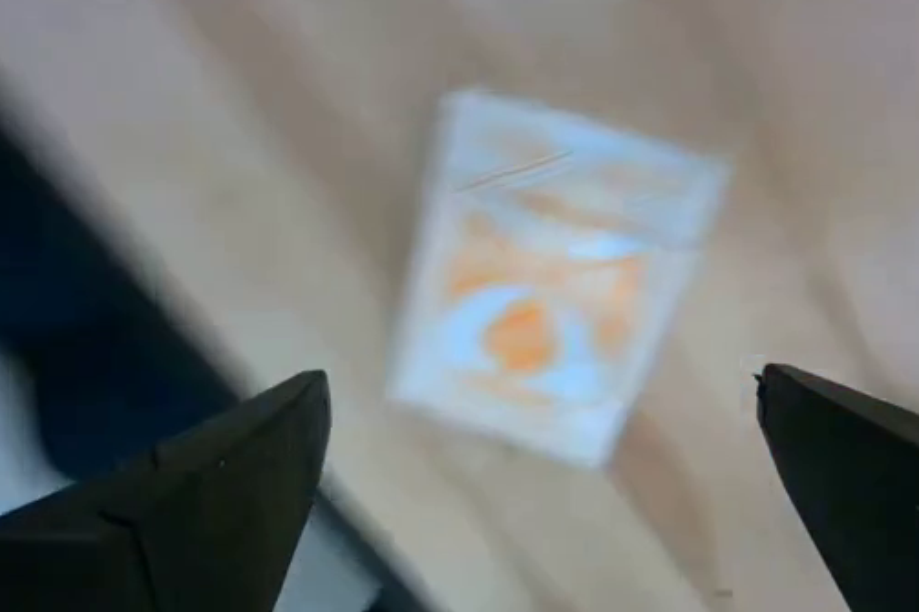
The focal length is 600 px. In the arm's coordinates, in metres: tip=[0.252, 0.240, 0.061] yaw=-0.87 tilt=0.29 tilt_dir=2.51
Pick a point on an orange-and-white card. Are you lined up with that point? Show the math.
Orange-and-white card: at (552, 276)
Where the gripper would land: (597, 299)
Gap right in the image: about -0.011 m
Gap up in the image: about 0.005 m
Image right, in the arm's axes = (cos(yaw), sin(yaw)) = (cos(-0.87), sin(-0.87)) = (0.645, -0.764)
Image up, in the arm's axes = (-sin(yaw), cos(yaw)) = (0.764, 0.645)
Move = gap right * image right + gap up * image up = -0.011 * (0.645, -0.764) + 0.005 * (0.764, 0.645) = (-0.003, 0.012) m
New position = tip + move = (0.252, 0.240) + (-0.003, 0.012) = (0.249, 0.252) m
Distance to move = sqrt((-0.003)^2 + 0.012^2) = 0.012 m
Lined up (within 0.02 m)? 0.012 < 0.02, so yes
